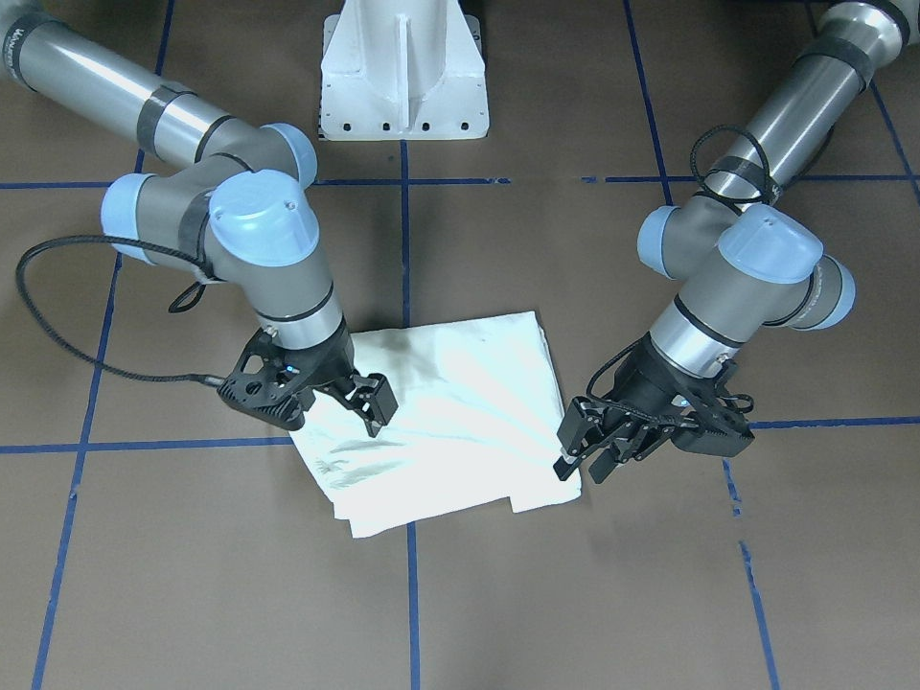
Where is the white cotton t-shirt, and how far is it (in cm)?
(479, 402), 82.3 cm
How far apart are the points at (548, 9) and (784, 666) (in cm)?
107.5
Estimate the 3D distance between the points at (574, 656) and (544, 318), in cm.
42.3
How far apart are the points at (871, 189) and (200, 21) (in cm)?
112.6
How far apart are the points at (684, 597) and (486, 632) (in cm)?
23.4
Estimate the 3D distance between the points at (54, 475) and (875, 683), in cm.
97.5
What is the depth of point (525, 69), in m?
1.11
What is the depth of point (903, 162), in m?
1.07
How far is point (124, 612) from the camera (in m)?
0.73
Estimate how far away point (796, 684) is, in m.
0.73
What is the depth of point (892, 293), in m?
0.96
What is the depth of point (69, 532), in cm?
76.9
